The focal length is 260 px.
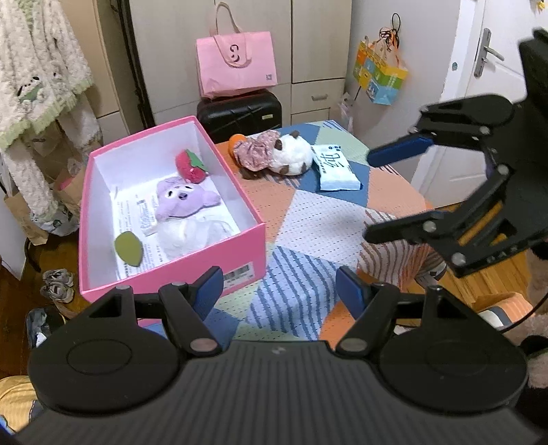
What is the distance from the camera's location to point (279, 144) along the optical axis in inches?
16.19

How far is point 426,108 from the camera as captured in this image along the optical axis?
163 mm

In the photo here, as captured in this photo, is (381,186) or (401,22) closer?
(381,186)

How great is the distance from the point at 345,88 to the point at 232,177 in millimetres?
1284

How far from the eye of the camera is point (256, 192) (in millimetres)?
430

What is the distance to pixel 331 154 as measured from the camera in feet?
1.51

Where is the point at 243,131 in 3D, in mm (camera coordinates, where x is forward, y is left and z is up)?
(1006, 136, 329)

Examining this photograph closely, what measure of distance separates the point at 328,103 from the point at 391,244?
3.964ft

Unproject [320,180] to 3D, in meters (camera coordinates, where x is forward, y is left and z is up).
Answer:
(0.415, -0.071, 0.051)

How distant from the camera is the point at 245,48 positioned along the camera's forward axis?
2.862 feet

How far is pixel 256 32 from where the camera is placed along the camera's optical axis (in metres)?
0.85

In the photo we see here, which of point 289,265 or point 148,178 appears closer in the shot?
point 289,265

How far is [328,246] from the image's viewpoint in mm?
353

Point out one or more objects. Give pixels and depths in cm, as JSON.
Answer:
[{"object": "panda plush", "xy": [291, 157], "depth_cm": 41.5}, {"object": "little green sponge", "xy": [128, 246], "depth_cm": 31.1}, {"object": "tissue pack", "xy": [337, 168], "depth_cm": 43.8}, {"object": "purple plush", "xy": [181, 202], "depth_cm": 36.2}, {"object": "red strawberry toy", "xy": [190, 166], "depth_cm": 41.3}]

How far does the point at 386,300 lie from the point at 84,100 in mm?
1293

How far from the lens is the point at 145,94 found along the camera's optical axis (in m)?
0.93

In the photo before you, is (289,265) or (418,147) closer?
(418,147)

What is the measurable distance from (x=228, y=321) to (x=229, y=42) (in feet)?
3.26
